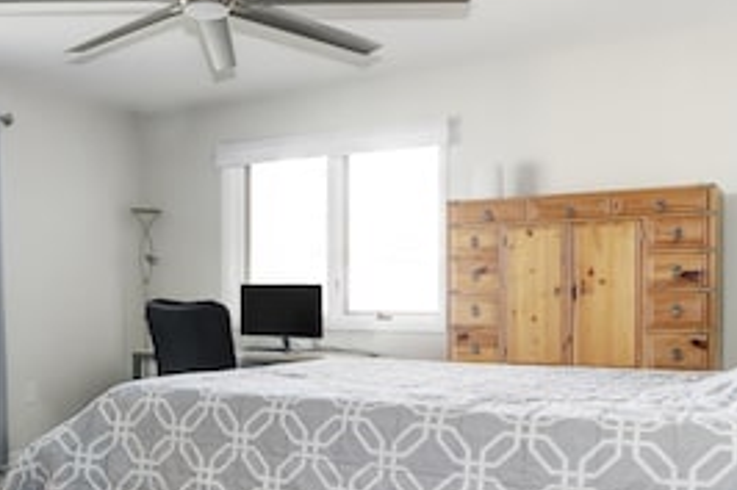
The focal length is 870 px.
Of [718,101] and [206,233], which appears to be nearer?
[718,101]

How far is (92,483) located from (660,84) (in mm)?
3590

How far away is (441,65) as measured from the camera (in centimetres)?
525

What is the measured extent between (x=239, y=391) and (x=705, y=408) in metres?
1.12

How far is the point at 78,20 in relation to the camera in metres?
4.12

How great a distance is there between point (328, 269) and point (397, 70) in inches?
49.8

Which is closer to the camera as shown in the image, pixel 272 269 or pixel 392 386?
pixel 392 386

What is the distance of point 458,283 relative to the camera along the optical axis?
463 cm

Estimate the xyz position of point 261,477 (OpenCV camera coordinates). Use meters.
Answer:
(-0.28, 0.60, 2.21)

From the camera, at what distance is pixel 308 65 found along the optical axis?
5134mm

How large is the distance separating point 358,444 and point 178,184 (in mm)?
4221

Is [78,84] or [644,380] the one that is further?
[78,84]

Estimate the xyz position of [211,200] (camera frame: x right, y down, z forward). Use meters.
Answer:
(-1.08, -0.30, 5.93)

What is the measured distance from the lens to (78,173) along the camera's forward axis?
557 cm

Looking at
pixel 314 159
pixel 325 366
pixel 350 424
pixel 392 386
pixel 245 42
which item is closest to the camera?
pixel 350 424

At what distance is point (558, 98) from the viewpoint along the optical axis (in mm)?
5000

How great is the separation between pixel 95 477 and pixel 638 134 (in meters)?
3.46

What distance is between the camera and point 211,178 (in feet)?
19.5

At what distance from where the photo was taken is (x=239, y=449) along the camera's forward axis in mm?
2250

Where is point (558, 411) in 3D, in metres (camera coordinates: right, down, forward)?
(0.42, 0.39, 2.10)

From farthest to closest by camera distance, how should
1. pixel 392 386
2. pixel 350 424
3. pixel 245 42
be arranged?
1. pixel 245 42
2. pixel 392 386
3. pixel 350 424

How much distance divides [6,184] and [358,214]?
2.17 meters

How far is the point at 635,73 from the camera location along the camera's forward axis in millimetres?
4860
